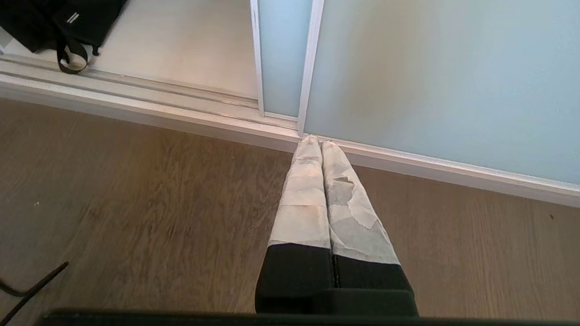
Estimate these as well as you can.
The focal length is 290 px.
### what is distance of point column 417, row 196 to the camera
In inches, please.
31.4 inches

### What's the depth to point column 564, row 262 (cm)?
75.2 centimetres

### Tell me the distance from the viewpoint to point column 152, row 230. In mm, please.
702 millimetres

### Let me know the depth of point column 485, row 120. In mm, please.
590 millimetres

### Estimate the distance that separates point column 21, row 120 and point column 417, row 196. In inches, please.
44.2 inches

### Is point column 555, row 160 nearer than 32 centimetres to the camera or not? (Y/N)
N

